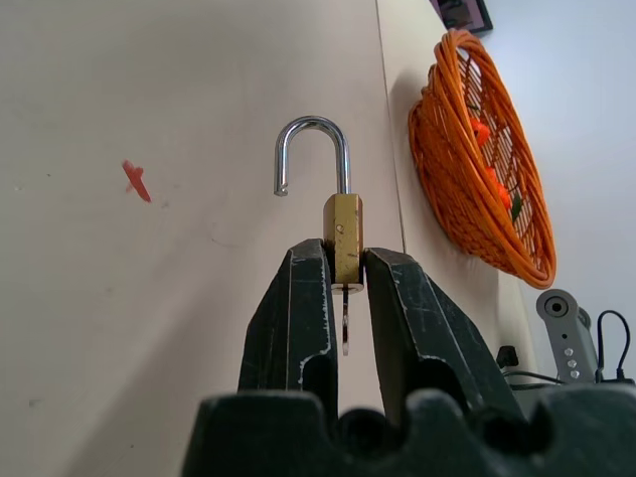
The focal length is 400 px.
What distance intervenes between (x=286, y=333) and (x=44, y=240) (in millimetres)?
96

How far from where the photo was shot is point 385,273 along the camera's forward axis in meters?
0.082

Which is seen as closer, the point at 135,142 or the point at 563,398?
the point at 563,398

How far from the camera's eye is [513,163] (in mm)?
469

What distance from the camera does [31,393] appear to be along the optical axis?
0.346 feet

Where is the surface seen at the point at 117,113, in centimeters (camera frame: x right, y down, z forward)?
(-7.8, -4.9, 15.4)

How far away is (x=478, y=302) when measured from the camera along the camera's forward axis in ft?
1.443

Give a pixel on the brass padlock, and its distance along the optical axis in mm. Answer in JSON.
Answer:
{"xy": [341, 236], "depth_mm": 103}

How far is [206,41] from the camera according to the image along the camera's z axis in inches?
8.31

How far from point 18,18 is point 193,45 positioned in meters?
0.082

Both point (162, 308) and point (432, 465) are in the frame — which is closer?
point (432, 465)

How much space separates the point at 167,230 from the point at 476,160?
0.227m

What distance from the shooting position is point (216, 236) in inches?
6.95

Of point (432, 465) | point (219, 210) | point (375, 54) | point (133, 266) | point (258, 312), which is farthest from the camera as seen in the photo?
point (375, 54)

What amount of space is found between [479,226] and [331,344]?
285mm

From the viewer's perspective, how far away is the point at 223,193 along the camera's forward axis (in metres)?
0.188

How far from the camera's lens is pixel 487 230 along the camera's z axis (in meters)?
0.310

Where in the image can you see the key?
(345, 318)

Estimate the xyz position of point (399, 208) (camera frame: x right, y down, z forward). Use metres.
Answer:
(0.069, -0.025, 0.342)
